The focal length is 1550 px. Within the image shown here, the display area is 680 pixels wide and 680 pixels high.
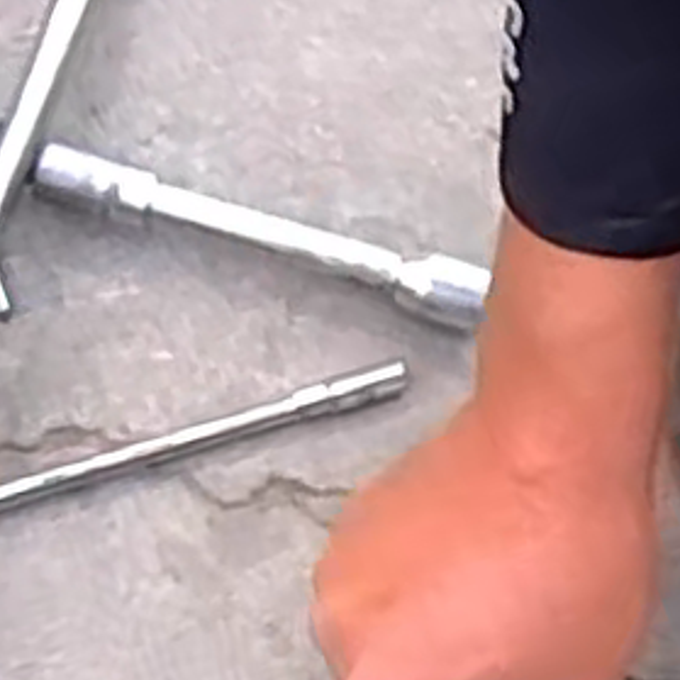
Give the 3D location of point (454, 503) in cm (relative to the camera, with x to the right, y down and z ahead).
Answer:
(2.9, 4.1, 40.0)

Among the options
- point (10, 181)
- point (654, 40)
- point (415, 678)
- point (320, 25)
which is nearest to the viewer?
point (654, 40)

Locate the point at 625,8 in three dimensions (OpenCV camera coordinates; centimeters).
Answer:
(6.5, -7.6, 36.1)

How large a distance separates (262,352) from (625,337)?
0.21 meters

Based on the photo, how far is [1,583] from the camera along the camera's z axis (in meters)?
0.54

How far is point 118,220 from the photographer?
1.797 feet

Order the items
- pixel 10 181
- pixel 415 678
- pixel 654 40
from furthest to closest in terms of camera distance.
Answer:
pixel 10 181 → pixel 415 678 → pixel 654 40

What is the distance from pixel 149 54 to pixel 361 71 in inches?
3.16

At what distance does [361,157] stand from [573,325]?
227 mm

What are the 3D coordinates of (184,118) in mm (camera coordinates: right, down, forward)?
(-58, -83, 575)

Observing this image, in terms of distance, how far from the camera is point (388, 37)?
58.8 centimetres

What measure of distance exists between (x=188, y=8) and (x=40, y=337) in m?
0.14

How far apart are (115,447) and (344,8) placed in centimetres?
18.8

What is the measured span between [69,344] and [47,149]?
0.232 ft

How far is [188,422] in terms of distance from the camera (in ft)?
1.80

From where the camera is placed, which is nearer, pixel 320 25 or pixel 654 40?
pixel 654 40

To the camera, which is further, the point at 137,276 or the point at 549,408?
the point at 137,276

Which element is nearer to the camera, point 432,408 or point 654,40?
point 654,40

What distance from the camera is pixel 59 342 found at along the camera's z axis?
1.814 ft

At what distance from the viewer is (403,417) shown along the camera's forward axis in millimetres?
556

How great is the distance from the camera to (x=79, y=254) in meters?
0.56

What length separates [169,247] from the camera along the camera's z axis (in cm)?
55.4

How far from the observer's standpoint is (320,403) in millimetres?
552
